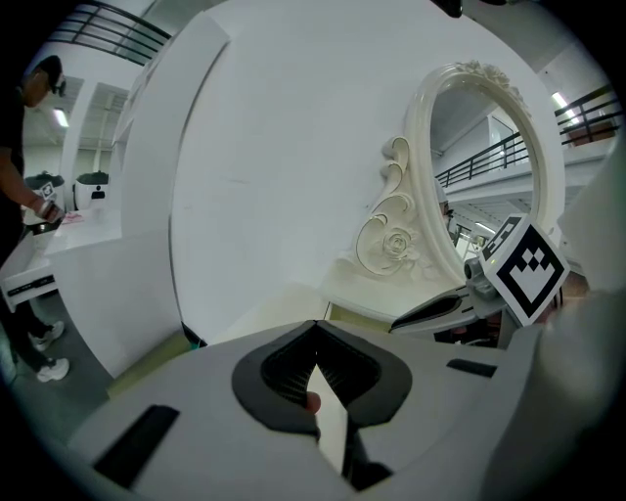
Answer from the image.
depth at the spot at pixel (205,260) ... 52 centimetres.
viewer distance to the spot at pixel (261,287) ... 46 centimetres.
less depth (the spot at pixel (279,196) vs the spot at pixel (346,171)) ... The spot at pixel (346,171).
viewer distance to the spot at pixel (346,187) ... 34 centimetres.
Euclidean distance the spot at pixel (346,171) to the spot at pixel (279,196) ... 19 centimetres.
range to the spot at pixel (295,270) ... 41 centimetres.
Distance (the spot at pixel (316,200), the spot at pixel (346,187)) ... 8 centimetres.
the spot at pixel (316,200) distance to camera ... 36 centimetres.
